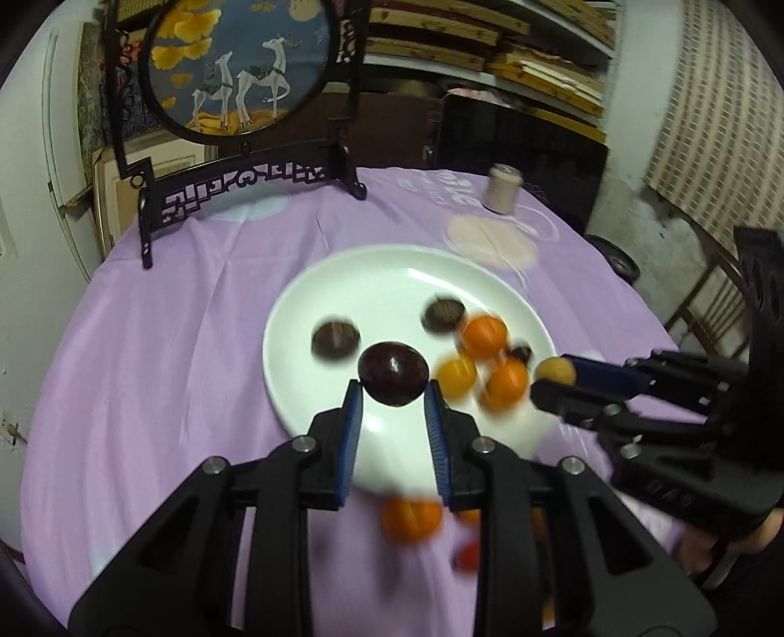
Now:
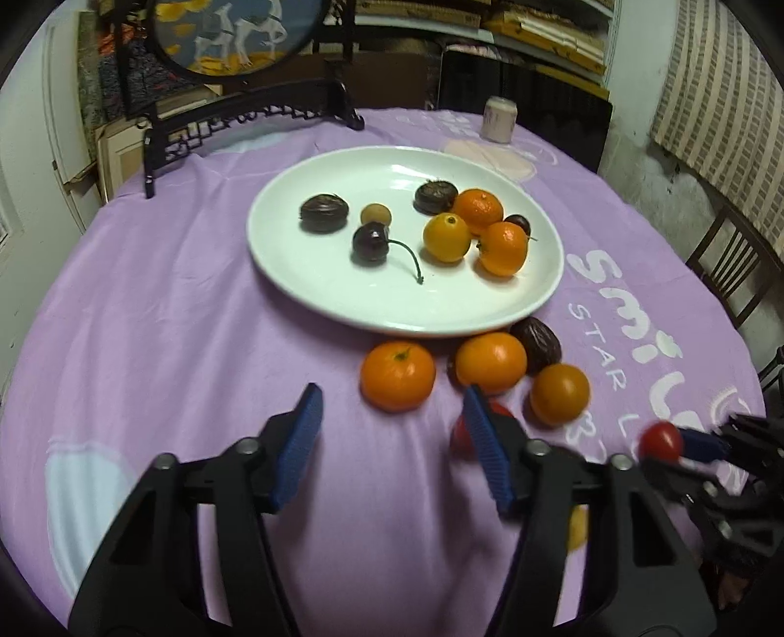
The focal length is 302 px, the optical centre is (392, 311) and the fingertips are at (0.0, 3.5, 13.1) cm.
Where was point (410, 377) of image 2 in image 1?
[420, 518]
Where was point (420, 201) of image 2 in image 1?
[428, 320]
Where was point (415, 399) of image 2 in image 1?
[425, 531]
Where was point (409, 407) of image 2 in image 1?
[420, 537]
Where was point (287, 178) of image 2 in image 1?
[297, 291]
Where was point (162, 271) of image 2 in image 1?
[174, 388]
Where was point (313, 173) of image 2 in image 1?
[323, 283]
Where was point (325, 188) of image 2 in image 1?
[335, 303]
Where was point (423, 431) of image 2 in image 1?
[432, 559]
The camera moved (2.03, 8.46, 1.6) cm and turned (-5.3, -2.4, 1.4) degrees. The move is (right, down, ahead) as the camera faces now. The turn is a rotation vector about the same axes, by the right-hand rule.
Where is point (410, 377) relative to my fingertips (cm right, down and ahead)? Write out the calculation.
Match in image 1: (420, 518)
Lens distortion: too large to triangulate
Estimated depth ≈ 14.4 cm
Right of the camera = (x - centre x) * depth / focal length = (410 - 392) * 14.4 / 302 = 0.9 cm
Down from the camera = (y - centre y) * depth / focal length = (377 - 311) * 14.4 / 302 = 3.1 cm
From the fingertips = (right, down, depth) - fingertips = (0.9, 3.1, 14.4) - (0.0, 3.5, 13.1) = (0.9, -0.4, 1.3) cm
Would the fingertips close on that exact spot? maybe
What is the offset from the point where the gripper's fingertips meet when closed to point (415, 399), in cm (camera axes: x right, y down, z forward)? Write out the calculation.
Match in image 1: (425, 531)
Lens distortion: too large to triangulate
Estimated depth ≈ 14.5 cm
Right of the camera ≈ 1.2 cm
Down from the camera ≈ 4.4 cm
From the fingertips = (right, down, depth) - fingertips = (1.2, 4.4, 14.5) - (0.0, 3.5, 13.1) = (1.2, 0.9, 1.4) cm
Would the fingertips close on that exact spot? maybe
